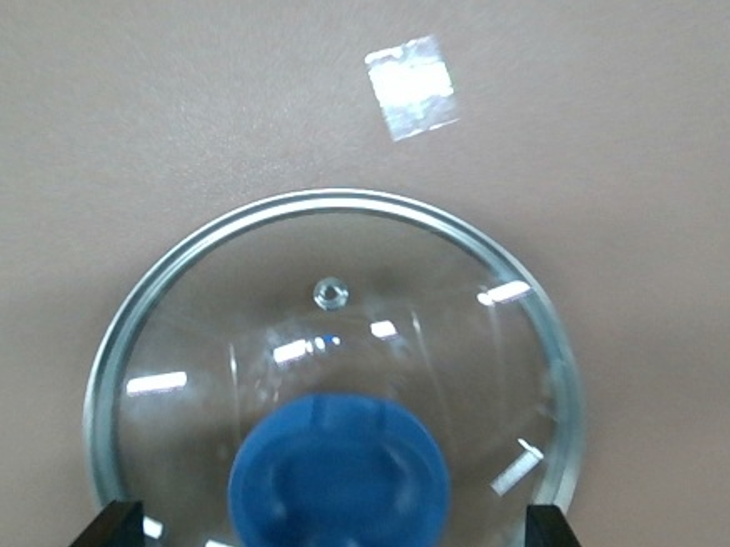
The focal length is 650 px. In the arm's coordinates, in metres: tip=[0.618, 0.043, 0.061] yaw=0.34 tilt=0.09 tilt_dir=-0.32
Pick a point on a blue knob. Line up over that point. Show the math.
Blue knob: pixel (340, 491)
Going straight down, the gripper lands at: (337, 473)
Offset right in the image ≈ 0.001 m
Offset up in the image ≈ -0.006 m
Image right, in the arm's axes = (cos(yaw), sin(yaw)) = (cos(0.34), sin(0.34)) = (0.943, 0.333)
Image up, in the arm's axes = (-sin(yaw), cos(yaw)) = (-0.333, 0.943)
Move = offset right · image right + offset up · image up = 0.001 · (0.943, 0.333) + (-0.006) · (-0.333, 0.943) = (0.003, -0.005) m
Goal = tip + move = (0.618, 0.043) + (0.003, -0.005) = (0.621, 0.038) m
Distance to move = √(0.003² + (-0.005)²) = 0.006 m
Already lined up (within 0.02 m)? 0.006 < 0.02, so yes
